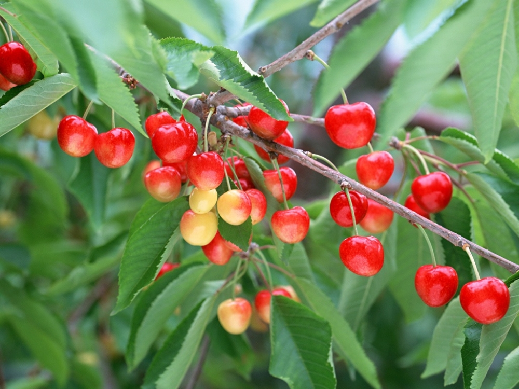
the pale yellow cherry near <198, 227> width across ... 1.7 centimeters
the cherry near <350, 124> aperture needed ... 2.4 centimeters
spatial distance the green leaf near <148, 246> to the cherry near <350, 124> ... 10.9 centimeters
